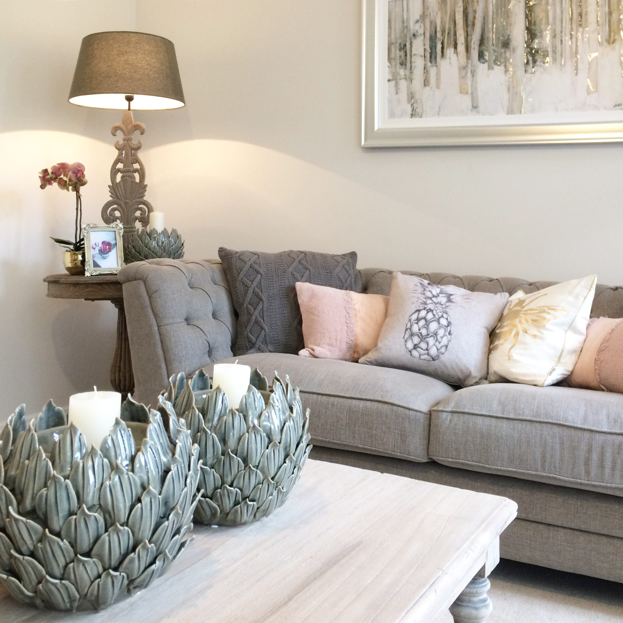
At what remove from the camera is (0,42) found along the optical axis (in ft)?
9.16

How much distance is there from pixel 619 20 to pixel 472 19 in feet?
1.74

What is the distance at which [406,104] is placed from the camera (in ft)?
9.26

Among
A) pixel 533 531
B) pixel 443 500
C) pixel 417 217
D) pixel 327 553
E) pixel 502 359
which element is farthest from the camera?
pixel 417 217

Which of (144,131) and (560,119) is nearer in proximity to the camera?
(560,119)

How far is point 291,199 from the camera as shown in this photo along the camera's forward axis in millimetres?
3117

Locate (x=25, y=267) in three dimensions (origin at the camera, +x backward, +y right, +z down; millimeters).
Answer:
(-2955, -1228, -191)

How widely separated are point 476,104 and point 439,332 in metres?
1.05

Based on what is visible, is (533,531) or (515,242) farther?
(515,242)

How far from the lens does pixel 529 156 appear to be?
2.63m

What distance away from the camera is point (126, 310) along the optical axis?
225 centimetres

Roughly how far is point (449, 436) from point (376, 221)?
4.51 feet

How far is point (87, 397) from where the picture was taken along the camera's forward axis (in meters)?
0.74

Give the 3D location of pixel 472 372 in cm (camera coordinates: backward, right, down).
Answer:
(-211, 50, 19)

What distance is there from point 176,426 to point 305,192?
7.93ft

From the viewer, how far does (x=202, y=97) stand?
3295mm

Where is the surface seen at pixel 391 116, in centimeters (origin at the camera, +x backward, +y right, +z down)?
(-286, 33, -81)

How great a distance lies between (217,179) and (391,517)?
102 inches

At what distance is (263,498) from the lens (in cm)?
90

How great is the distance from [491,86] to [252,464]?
2205 millimetres

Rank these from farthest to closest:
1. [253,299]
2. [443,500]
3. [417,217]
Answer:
[417,217] > [253,299] > [443,500]

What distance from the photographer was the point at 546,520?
1674 millimetres

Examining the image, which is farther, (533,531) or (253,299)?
(253,299)
